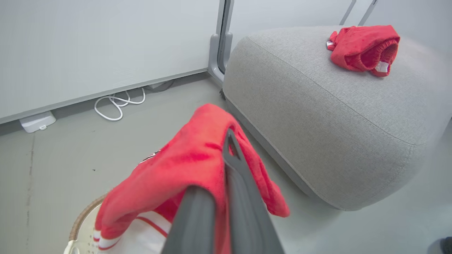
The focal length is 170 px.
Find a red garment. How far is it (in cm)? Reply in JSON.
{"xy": [364, 46], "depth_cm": 34.6}
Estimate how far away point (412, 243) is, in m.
0.48
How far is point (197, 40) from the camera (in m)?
0.73
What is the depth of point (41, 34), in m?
0.43
